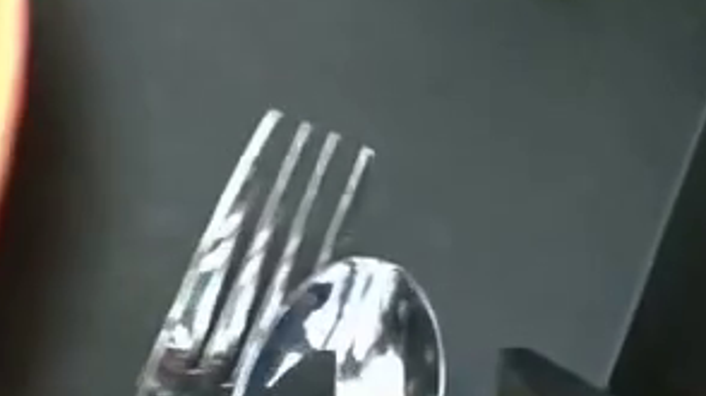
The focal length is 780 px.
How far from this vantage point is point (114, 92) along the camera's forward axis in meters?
0.15

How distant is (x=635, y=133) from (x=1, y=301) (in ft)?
0.42

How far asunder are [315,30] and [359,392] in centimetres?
7.4

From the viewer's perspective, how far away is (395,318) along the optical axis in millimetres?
139

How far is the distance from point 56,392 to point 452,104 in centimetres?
9.3

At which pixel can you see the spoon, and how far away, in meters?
(380, 375), 0.134 meters

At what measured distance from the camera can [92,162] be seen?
148mm

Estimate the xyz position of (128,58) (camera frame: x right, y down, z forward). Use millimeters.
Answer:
(-45, -28, 155)

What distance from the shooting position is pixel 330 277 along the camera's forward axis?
0.14 metres

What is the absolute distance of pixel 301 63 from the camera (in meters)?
0.16

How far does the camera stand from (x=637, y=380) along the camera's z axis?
0.467 feet

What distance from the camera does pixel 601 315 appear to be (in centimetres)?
14.8

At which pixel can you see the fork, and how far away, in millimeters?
[277,193], 150 millimeters

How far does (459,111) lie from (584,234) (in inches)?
1.37

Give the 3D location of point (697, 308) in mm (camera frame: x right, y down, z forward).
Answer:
(63, 20, 141)

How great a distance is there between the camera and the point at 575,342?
146mm
